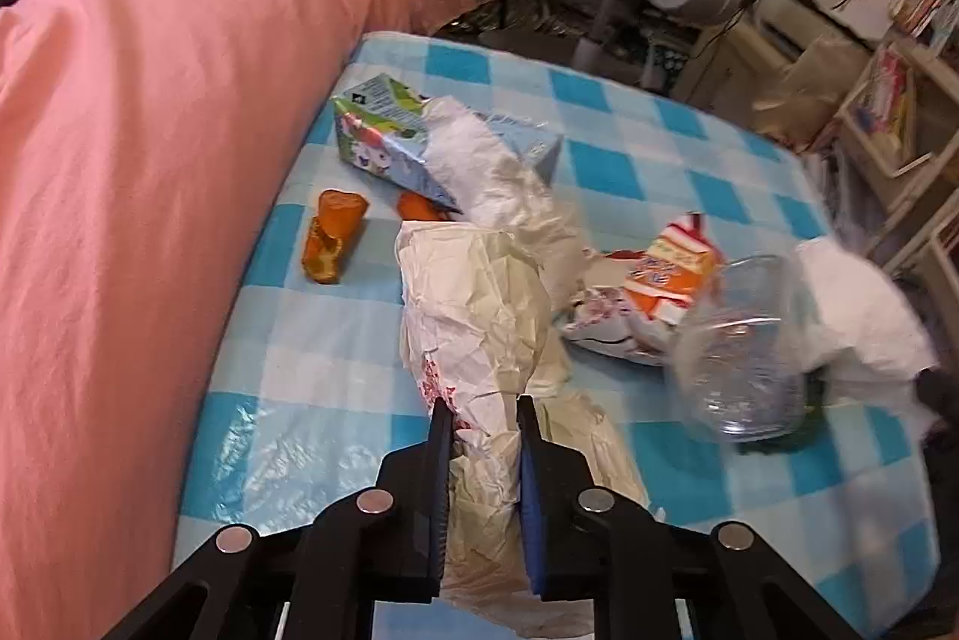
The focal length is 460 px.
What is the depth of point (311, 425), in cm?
17.4
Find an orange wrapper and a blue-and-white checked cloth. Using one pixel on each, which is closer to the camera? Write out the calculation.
Orange wrapper: pixel (331, 244), depth ≈ 20.9 cm
Blue-and-white checked cloth: pixel (660, 154), depth ≈ 35.7 cm
Depths: 20.9 < 35.7
Closer: orange wrapper
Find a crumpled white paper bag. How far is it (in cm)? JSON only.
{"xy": [481, 319], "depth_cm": 10.7}
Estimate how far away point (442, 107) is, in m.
0.204
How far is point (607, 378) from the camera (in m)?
0.221
